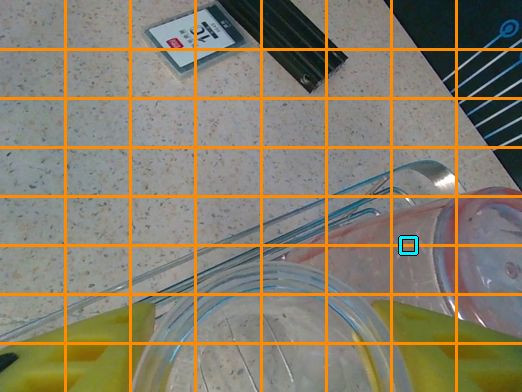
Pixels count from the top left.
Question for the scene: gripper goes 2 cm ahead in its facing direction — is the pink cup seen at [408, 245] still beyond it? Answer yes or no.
yes
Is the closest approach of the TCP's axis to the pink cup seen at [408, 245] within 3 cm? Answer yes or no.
no
